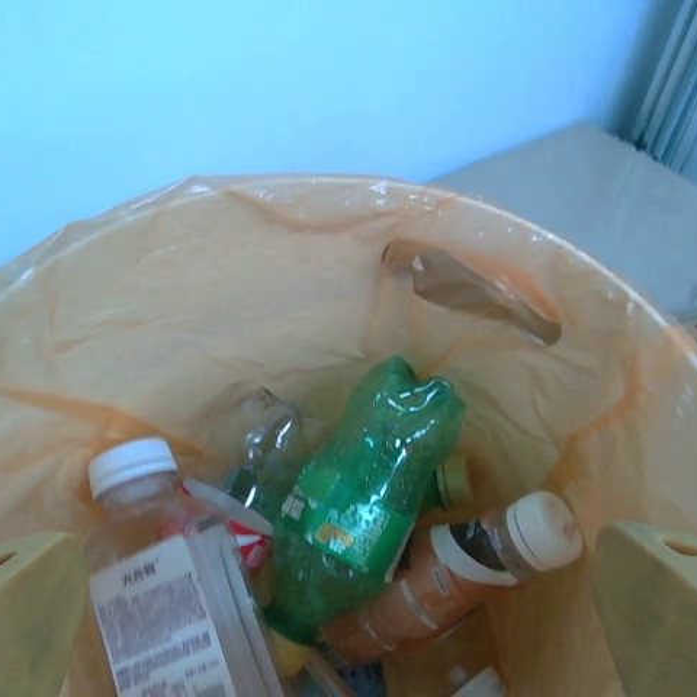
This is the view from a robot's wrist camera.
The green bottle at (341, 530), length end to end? 5.5 in
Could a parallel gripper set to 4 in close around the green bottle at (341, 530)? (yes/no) yes
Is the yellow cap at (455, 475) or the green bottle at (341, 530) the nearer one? the green bottle
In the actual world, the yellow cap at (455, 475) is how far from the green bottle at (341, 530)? 3.6 in
